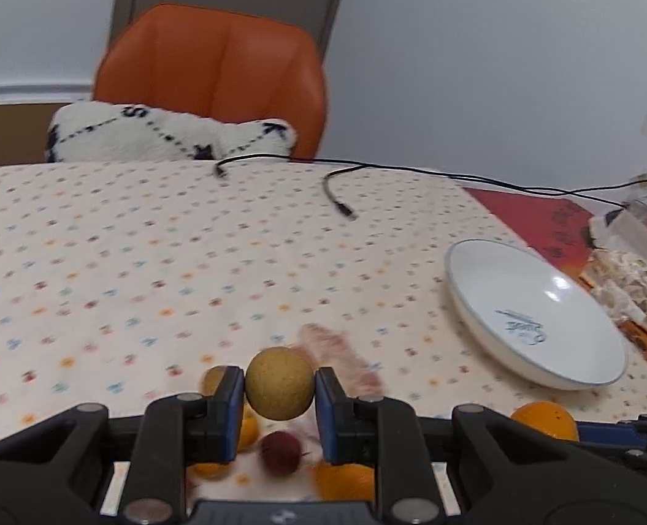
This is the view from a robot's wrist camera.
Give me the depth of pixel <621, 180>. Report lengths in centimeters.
88

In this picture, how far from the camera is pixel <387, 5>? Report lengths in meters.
1.46

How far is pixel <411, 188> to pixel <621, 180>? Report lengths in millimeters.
618

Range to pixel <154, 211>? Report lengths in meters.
0.41

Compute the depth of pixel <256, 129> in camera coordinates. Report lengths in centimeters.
85

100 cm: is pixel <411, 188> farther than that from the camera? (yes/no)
No

